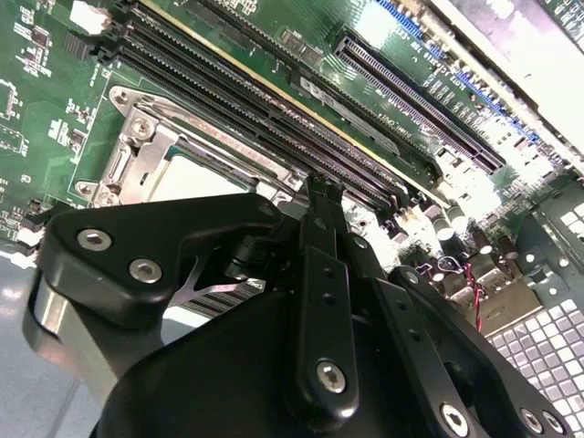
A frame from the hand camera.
Operator: Estimate the distance that separates point (331, 175) and point (379, 224). Report lengths in cm. A rough figure will do.
Robot: 3 centimeters
Operator: Estimate, in the real 3D scene, the distance from point (393, 255) to point (359, 46). Report lengths in cm. A rough figure will do.
Robot: 12 centimeters
Operator: Say the depth of point (379, 224). Report lengths in cm. A rough figure will do.
Robot: 17 centimeters
Operator: 10 centimeters: is point (393, 255) farther than that from the camera?
Robot: yes
